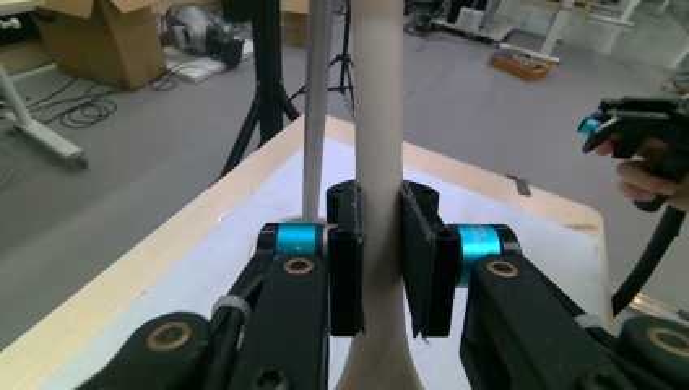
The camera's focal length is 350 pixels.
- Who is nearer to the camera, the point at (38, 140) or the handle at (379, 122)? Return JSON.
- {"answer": "handle at (379, 122)"}
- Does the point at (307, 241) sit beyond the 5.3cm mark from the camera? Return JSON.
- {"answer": true}
